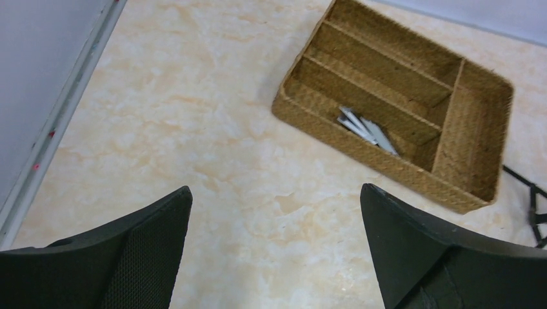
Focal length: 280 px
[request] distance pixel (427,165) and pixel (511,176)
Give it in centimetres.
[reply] 19.6
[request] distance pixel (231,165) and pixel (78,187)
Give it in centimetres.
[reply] 20.1
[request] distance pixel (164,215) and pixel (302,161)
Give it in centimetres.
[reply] 33.1
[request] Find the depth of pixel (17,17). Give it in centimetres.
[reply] 33.5
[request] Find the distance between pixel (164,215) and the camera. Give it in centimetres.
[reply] 10.8
